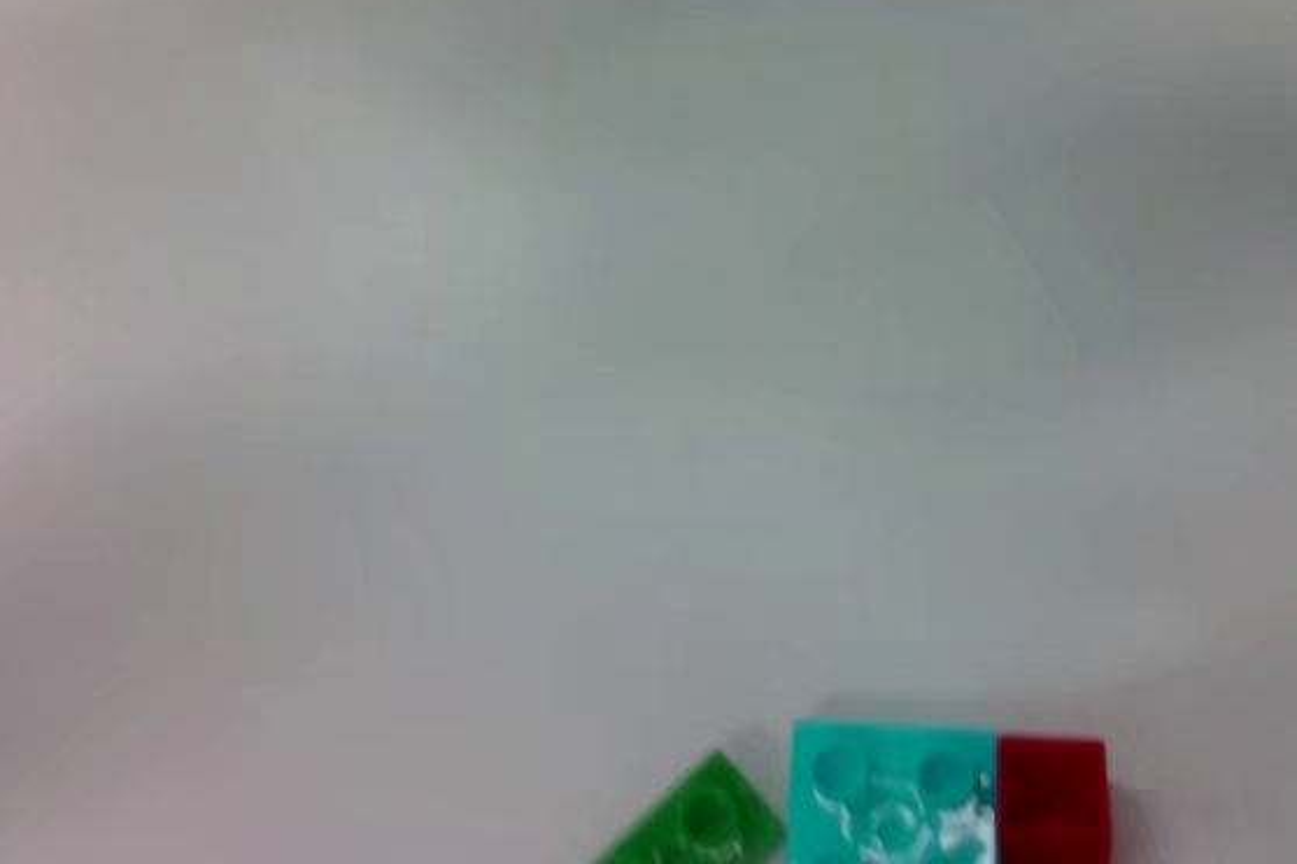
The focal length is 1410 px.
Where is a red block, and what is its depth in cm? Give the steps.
Location: (1055, 797)
Edge pixels: (1000, 798), (1111, 798)
Apparent size = 1111 - 1000 = 111 px
Real size: about 1.6 cm
Depth = focal length * real size / apparent size = 1410 * 1.6 / 111 = 20.3 cm
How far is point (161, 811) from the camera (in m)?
0.242
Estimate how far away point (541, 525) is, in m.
0.254
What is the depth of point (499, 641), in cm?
24.5
